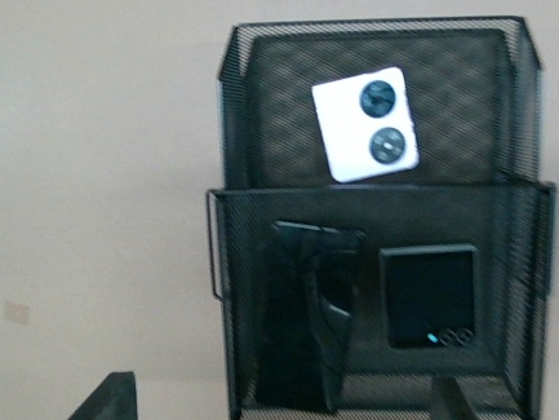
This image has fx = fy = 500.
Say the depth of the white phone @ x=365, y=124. 41.6cm
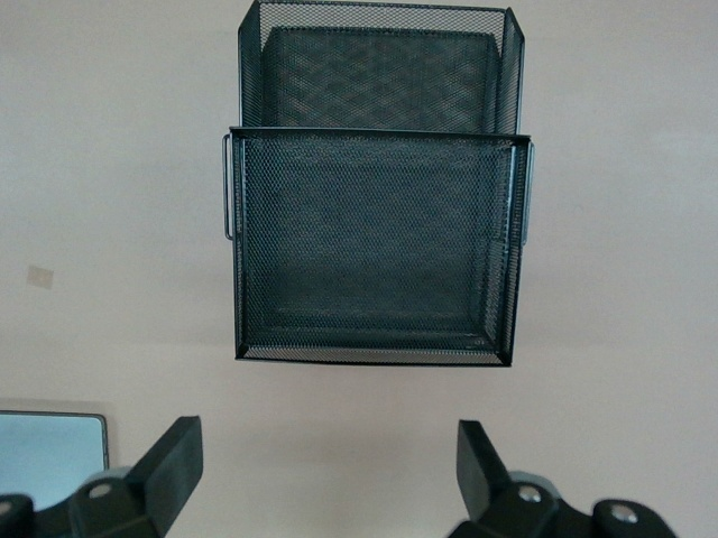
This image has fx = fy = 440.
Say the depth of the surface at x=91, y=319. 53.5cm
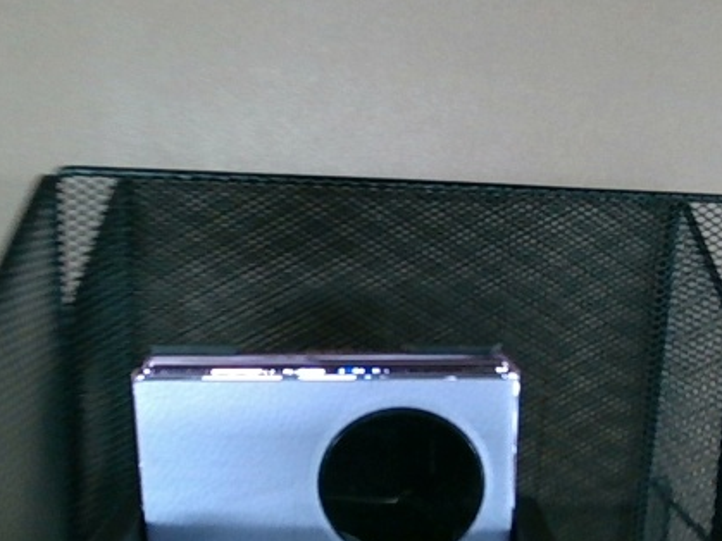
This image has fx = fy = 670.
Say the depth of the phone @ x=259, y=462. 13.4cm
